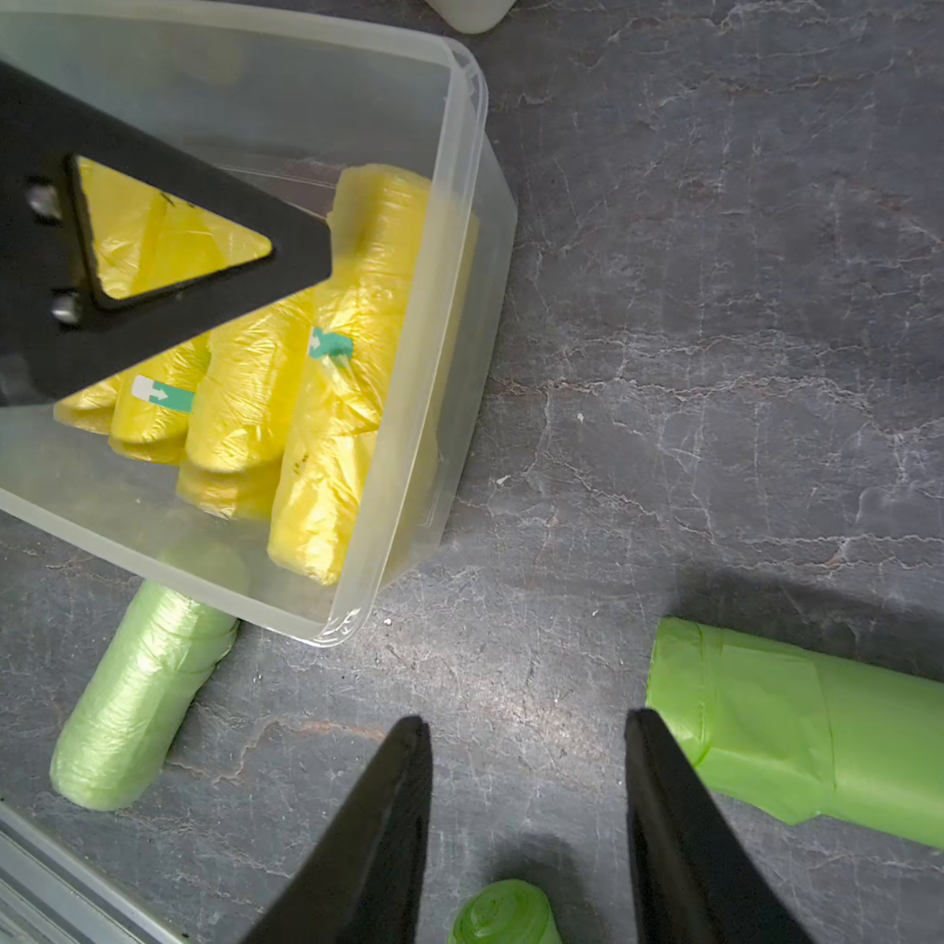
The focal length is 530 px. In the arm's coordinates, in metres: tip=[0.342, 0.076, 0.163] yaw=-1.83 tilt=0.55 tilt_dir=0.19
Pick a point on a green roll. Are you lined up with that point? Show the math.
Green roll: pixel (805, 732)
Going straight down, the gripper lands at: (614, 585)
Gap right in the picture ≈ 0.070 m
Gap up in the picture ≈ -0.035 m
Picture right, in the arm's axes = (cos(yaw), sin(yaw)) = (cos(-1.83), sin(-1.83)) = (-0.256, -0.967)
Picture up, in the arm's axes = (-sin(yaw), cos(yaw)) = (0.967, -0.256)
Move = gap right × picture right + gap up × picture up = 0.070 × (-0.256, -0.967) + (-0.035) × (0.967, -0.256) = (-0.052, -0.059) m
Goal = tip + move = (0.342, 0.076) + (-0.052, -0.059) = (0.290, 0.017) m
Distance to move = √((-0.052)² + (-0.059)²) = 0.079 m
Lined up (within 0.02 m)? 0.079 ≥ 0.02, so no
